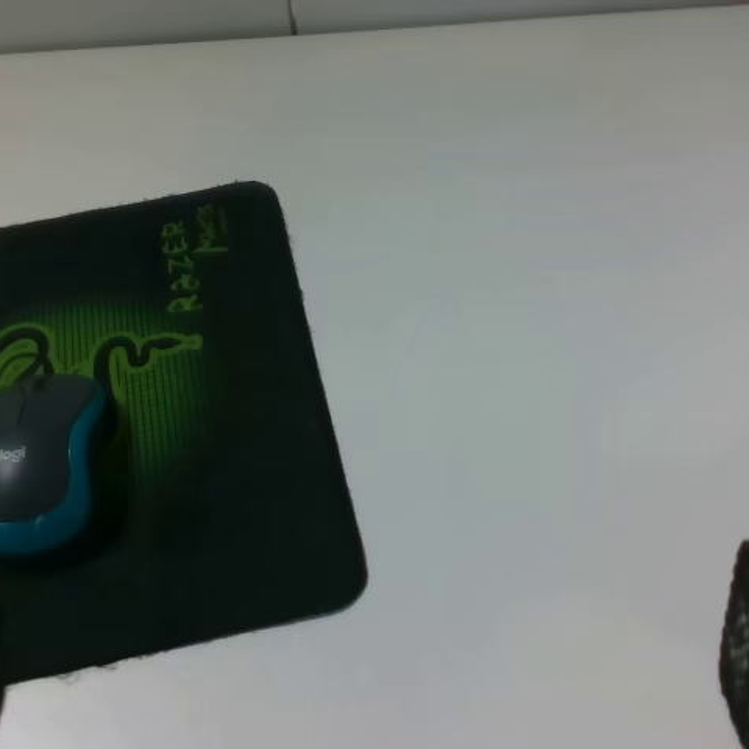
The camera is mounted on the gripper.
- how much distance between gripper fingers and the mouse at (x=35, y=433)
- 311 millimetres
